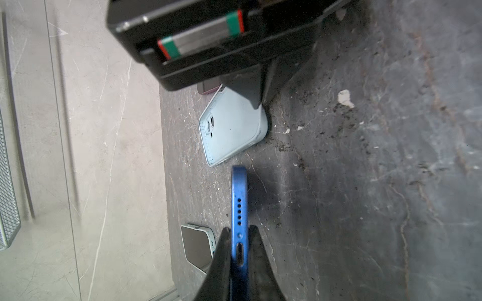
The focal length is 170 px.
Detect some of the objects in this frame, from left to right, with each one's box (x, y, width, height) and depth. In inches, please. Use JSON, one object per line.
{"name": "smartphone with black screen", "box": [181, 224, 35, 50], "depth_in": 12.3}
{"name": "light blue phone case", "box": [199, 86, 69, 81], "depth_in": 8.8}

